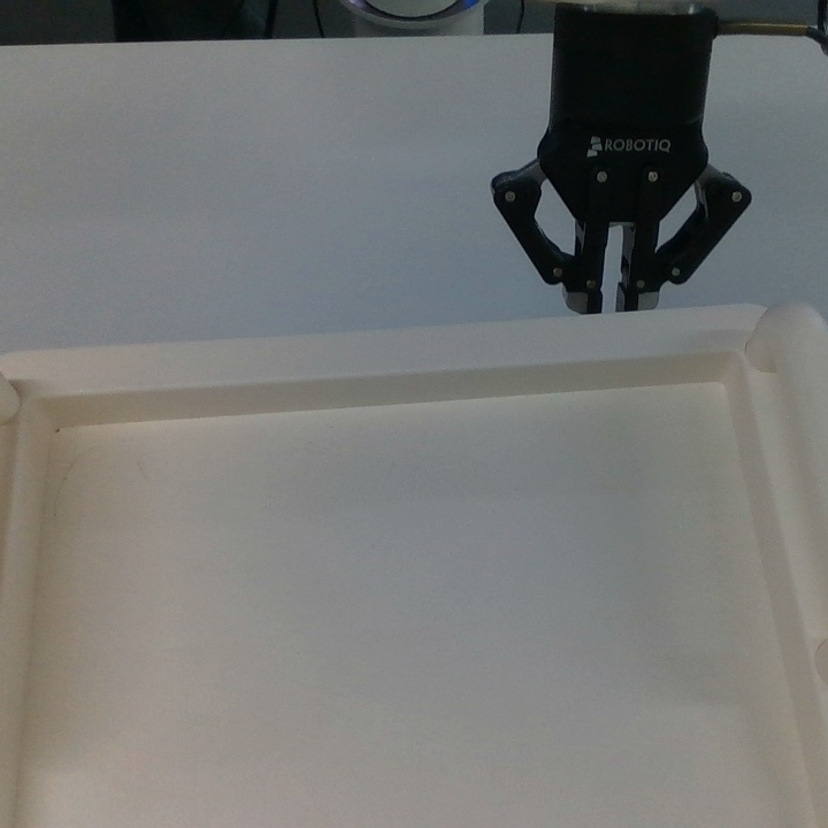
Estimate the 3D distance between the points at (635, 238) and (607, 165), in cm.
3.9
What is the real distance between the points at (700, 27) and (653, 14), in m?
0.05
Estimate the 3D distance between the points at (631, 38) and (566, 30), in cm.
3.4
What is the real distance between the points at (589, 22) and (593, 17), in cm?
0.3
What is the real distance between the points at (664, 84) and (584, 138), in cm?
4.9
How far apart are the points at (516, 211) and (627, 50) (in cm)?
9.3
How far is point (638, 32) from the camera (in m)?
0.45
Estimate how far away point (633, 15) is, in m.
0.50
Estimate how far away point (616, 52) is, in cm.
45.4
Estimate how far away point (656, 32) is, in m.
0.45
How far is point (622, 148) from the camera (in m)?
0.50
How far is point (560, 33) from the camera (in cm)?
47.4
